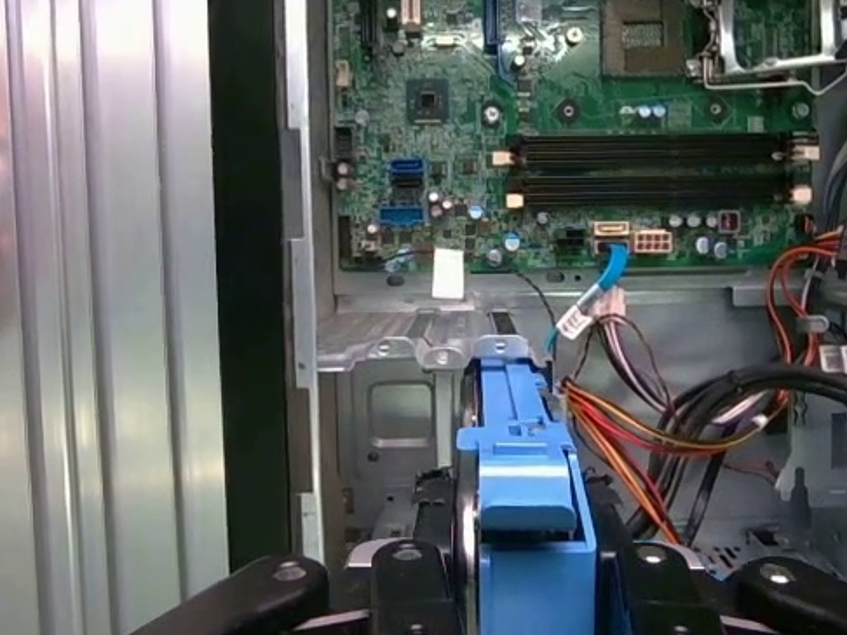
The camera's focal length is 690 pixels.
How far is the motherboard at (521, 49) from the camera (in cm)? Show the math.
Real size ≈ 24.1 cm
Edge pixels: (332, 49), (819, 49)
Size in the image = 819 - 332 = 487 px
Distance = focal length * real size / size in the image = 690 * 24.1 / 487 = 34.1 cm
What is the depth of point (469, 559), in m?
0.12
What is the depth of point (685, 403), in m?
0.32
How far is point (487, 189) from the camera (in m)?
0.35
